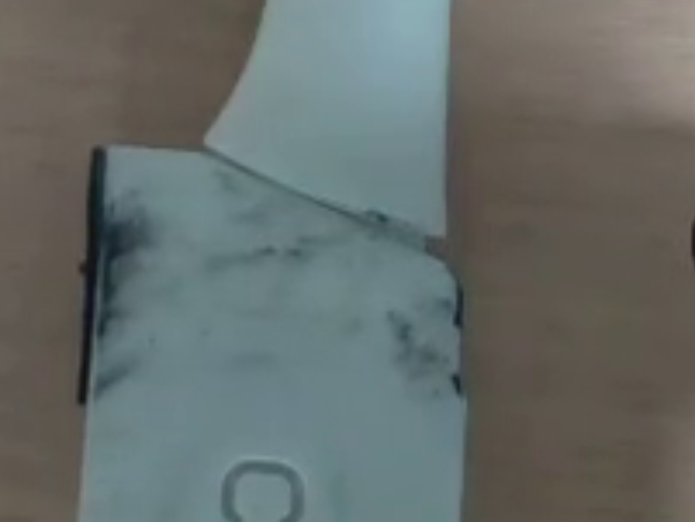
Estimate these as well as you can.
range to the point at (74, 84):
6.2 inches
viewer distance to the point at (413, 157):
5.4 inches
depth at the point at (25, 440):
5.8 inches
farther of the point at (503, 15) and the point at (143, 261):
the point at (503, 15)
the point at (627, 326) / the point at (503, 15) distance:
1.9 inches
